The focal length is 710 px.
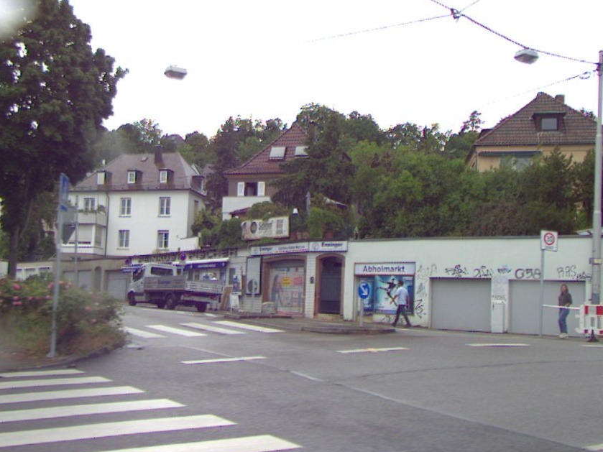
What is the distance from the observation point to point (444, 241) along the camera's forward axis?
96.6 feet

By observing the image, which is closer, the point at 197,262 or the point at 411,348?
the point at 411,348

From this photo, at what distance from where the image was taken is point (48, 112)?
26934mm

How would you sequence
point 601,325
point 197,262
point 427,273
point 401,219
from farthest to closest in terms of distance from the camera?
1. point 197,262
2. point 401,219
3. point 427,273
4. point 601,325

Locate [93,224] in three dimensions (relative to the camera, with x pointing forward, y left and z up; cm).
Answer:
(6547, 1981, 18)

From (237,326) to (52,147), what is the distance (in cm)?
1511

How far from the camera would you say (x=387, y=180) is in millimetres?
36406

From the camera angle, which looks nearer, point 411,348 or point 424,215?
point 411,348

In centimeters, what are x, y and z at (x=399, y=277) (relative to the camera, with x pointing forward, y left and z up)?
(2873, -378, -197)

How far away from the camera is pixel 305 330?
625 inches

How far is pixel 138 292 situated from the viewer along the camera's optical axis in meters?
36.0

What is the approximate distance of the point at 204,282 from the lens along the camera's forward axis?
33.2m

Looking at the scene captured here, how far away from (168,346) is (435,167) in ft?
85.8

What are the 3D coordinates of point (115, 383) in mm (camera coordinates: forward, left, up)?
(8556, 2323, -1895)

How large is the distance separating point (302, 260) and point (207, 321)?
1412 centimetres

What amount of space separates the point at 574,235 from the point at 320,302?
35.8 feet

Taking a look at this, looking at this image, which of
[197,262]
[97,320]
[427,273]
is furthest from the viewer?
[197,262]

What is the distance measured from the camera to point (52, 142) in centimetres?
2763

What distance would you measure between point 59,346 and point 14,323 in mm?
1694

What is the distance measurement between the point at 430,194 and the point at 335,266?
703cm

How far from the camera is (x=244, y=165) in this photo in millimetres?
54918

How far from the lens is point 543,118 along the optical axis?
51329 millimetres

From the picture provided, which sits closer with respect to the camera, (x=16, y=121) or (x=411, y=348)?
(x=411, y=348)
